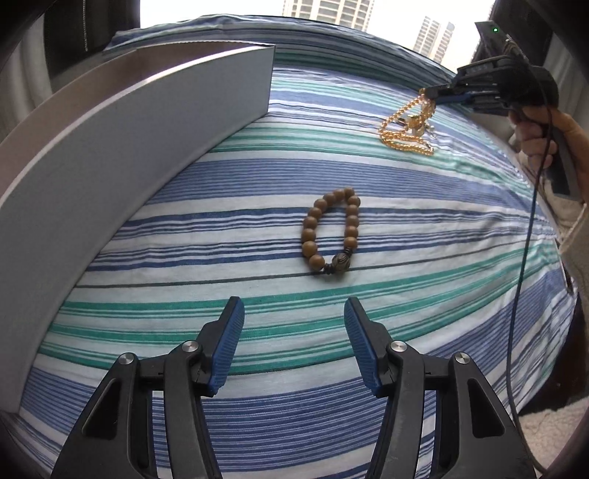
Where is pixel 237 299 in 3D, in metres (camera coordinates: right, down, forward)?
(-0.028, 0.028, 0.112)

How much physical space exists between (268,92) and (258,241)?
20.0 cm

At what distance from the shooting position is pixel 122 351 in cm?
10.4

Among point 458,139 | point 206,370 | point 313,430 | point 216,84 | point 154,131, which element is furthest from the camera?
point 458,139

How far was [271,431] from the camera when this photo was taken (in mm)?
97

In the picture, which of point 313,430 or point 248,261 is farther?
point 248,261

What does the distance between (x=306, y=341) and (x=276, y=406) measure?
0.148 feet

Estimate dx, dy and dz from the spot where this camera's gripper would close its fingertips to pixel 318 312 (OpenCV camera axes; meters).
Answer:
(0.017, 0.009, 0.011)

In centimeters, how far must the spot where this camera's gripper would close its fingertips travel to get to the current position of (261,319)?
2.2

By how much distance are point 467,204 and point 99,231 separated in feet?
1.313

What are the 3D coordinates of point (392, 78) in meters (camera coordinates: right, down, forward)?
(0.284, -0.474, 0.477)

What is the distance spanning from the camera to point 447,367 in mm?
65

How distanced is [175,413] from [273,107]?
334 mm

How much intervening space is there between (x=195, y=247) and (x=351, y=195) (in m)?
0.135

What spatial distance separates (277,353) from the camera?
124mm

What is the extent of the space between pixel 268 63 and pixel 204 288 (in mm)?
242

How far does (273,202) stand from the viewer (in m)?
0.184

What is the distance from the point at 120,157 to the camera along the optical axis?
117 mm

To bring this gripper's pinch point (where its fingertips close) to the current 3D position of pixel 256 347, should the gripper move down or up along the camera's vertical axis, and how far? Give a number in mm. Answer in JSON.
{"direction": "down", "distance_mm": 27}

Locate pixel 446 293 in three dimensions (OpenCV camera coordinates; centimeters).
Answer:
(13.4, 4.3, 16.2)

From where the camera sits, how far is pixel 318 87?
1.162 feet

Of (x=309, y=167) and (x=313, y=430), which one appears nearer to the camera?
(x=313, y=430)

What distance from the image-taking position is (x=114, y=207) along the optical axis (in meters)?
0.133

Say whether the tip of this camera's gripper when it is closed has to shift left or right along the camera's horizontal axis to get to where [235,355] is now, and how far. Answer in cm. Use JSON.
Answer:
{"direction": "left", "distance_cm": 3.3}

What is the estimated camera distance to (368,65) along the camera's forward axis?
450mm

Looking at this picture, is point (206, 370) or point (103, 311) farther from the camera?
point (103, 311)

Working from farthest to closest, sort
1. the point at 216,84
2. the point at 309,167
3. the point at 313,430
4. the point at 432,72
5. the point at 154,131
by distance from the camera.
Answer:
1. the point at 432,72
2. the point at 309,167
3. the point at 216,84
4. the point at 154,131
5. the point at 313,430
